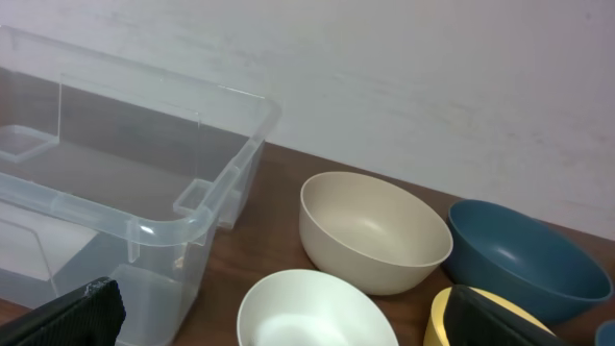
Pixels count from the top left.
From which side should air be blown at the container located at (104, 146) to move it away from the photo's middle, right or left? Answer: right
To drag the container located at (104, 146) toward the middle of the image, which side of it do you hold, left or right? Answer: right
